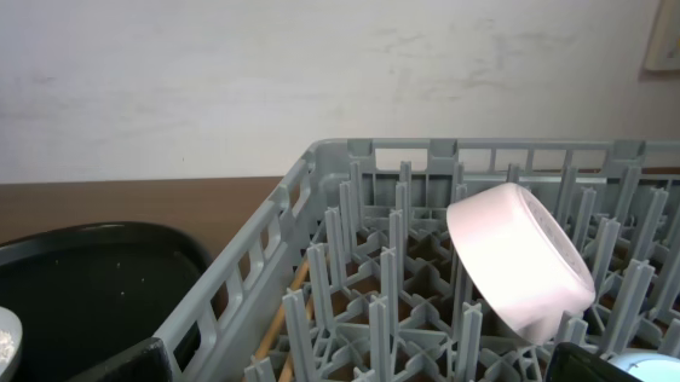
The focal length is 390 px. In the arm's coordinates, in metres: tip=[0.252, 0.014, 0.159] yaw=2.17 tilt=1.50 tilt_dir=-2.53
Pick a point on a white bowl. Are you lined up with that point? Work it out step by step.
White bowl: pixel (519, 258)
Going straight down, the gripper lands: below the picture
Offset right in the picture ≈ 0.097 m
Offset up in the picture ≈ 0.136 m
Picture right, in the arm's axes = (cos(yaw), sin(yaw)) = (cos(2.17), sin(2.17)) = (-0.564, 0.826)
Picture up, in the arm's axes = (-sin(yaw), cos(yaw)) = (-0.826, -0.564)
Move = offset right × picture right + offset up × picture up = 0.097 × (-0.564, 0.826) + 0.136 × (-0.826, -0.564) = (-0.167, 0.003) m
Target = tip + move = (0.252, 0.014) + (-0.167, 0.003) = (0.085, 0.017) m
Distance to move = √((-0.167)² + 0.003²) = 0.167 m
Lined up (within 0.02 m)? 0.167 ≥ 0.02, so no
